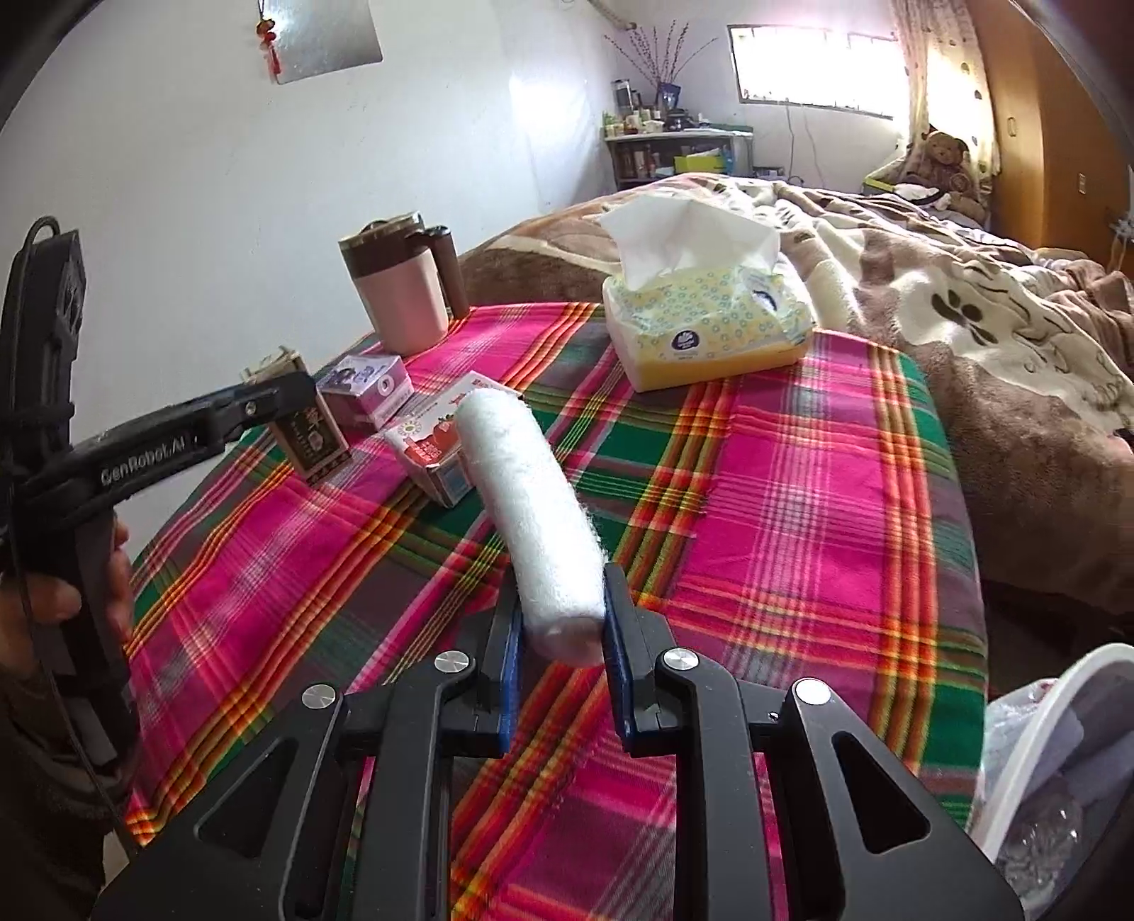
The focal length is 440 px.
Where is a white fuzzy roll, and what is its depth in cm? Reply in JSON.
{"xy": [532, 511], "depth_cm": 11.2}
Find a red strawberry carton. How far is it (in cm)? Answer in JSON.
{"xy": [433, 454], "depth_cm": 22.5}
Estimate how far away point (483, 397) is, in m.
0.148
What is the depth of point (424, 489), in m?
0.245
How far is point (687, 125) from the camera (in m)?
1.676
